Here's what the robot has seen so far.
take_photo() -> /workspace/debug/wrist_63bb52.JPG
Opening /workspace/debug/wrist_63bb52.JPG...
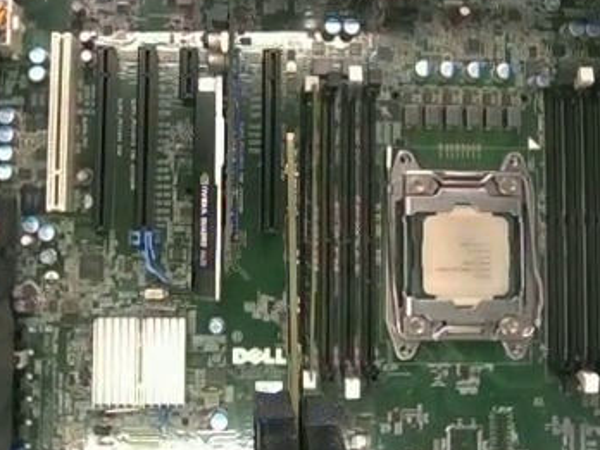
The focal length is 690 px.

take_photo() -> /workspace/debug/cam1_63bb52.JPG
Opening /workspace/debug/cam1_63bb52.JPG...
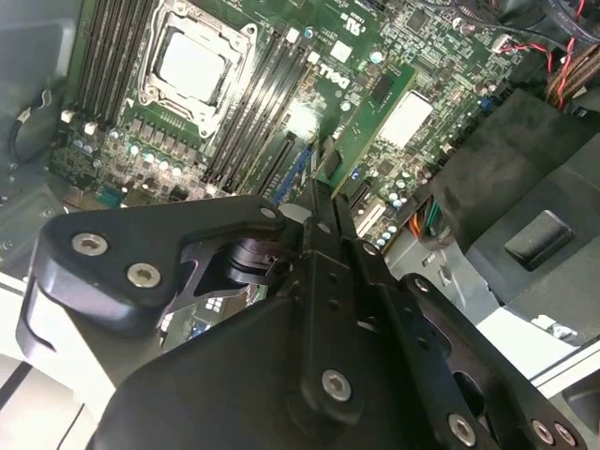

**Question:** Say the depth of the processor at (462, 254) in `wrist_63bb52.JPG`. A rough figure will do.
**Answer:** 34cm

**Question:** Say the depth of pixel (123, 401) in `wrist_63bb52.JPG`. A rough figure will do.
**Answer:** 33cm

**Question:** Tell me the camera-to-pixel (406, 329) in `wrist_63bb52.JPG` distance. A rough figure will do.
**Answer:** 34cm

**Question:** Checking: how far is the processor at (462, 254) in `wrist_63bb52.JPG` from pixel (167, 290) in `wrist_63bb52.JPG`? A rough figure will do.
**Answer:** 14cm

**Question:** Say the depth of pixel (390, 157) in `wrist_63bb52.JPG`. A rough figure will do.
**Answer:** 34cm

